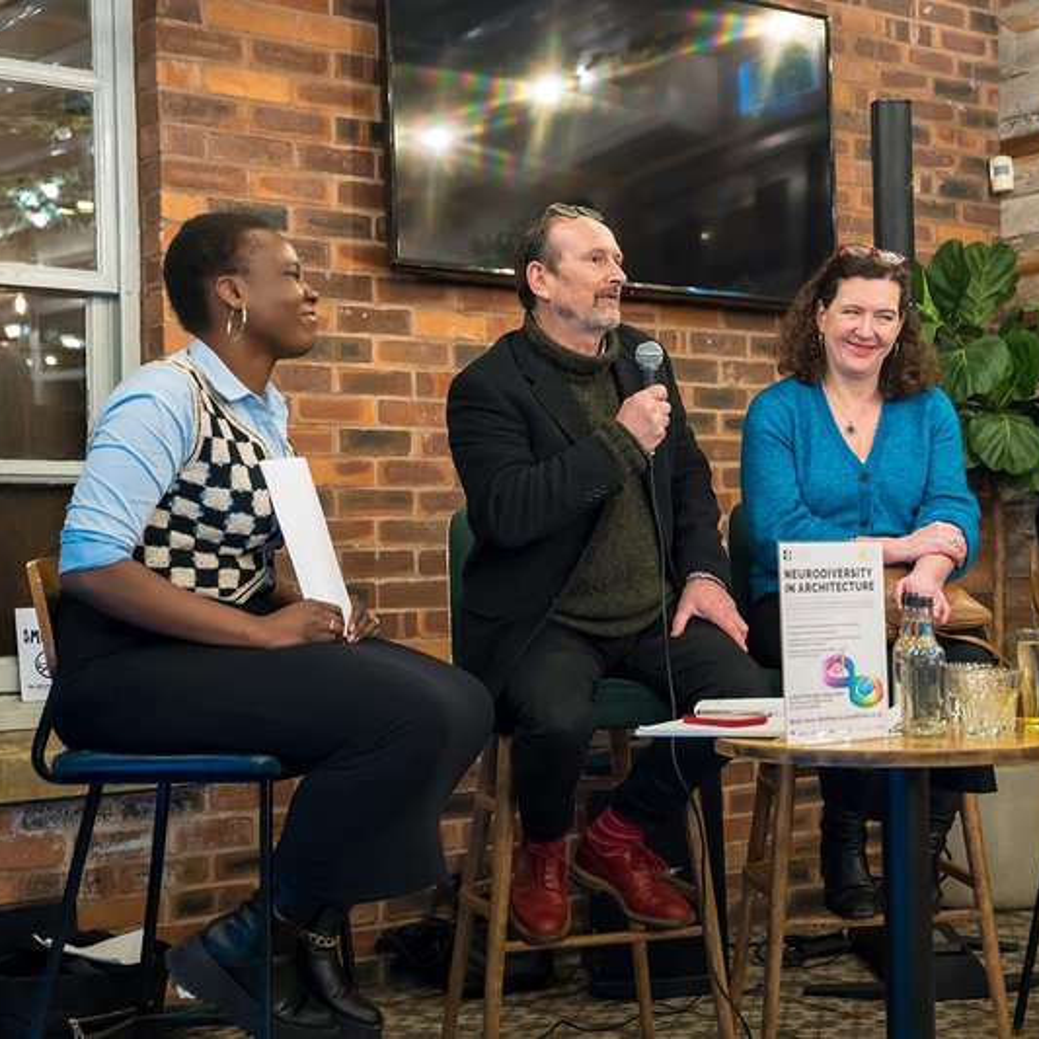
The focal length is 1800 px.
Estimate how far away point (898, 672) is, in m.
2.465
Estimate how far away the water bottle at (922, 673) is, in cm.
242.6
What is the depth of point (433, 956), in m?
3.760
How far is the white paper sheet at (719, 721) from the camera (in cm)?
246.3
